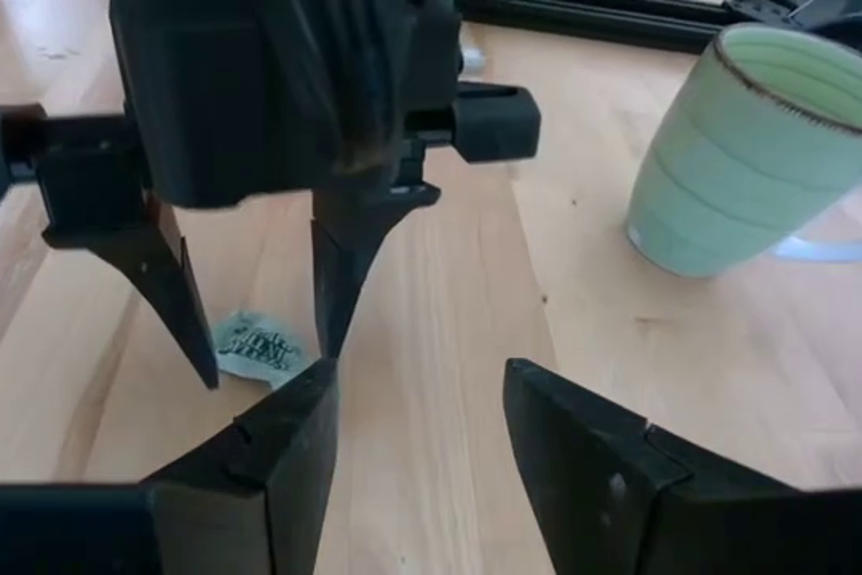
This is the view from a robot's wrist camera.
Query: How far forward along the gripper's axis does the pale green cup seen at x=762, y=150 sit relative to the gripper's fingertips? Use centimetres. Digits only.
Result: 12
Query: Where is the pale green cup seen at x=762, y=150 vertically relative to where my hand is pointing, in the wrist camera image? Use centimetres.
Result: 4 up
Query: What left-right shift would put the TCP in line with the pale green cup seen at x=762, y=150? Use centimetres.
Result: 15 to the right
